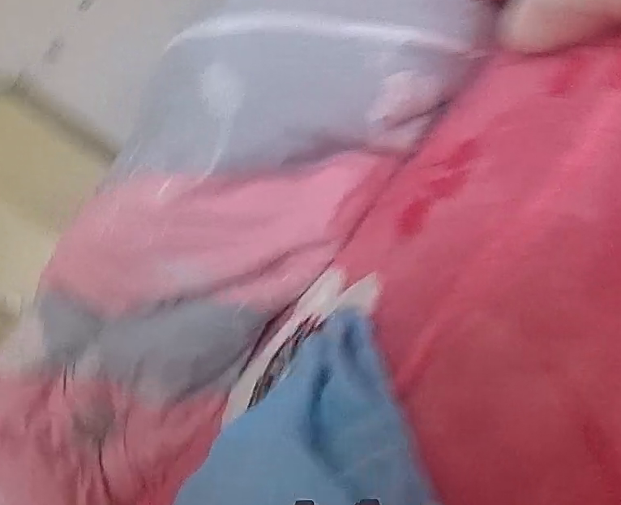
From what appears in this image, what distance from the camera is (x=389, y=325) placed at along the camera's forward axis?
0.350 metres

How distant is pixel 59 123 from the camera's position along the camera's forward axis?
2.454 metres

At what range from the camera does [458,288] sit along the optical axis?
300 millimetres

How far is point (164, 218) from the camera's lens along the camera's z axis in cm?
56.5

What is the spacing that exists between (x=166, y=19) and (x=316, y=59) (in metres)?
2.186

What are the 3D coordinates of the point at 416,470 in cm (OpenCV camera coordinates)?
(3.9, 8.0, 21.1)

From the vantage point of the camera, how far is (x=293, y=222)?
60.0 centimetres

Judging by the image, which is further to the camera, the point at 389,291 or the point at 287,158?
the point at 287,158

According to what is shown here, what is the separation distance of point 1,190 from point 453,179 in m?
2.473

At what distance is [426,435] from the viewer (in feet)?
0.758

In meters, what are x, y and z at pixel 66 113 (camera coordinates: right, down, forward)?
(-1.059, -0.646, 2.477)

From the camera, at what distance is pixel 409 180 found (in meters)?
0.548

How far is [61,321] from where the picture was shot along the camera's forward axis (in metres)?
0.613

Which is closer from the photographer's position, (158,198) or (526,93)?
(526,93)

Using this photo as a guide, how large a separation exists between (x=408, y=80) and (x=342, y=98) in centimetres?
7.7

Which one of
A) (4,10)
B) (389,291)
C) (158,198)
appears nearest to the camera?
(389,291)

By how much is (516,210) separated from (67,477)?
54.2 centimetres

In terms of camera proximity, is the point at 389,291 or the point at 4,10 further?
the point at 4,10

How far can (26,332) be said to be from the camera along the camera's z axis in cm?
64.7

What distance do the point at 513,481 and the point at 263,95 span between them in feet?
1.584

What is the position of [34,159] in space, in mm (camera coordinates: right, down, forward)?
(-1197, -448, 2449)

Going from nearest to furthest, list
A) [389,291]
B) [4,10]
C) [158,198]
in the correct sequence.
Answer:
[389,291] < [158,198] < [4,10]

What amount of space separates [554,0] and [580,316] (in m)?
0.253
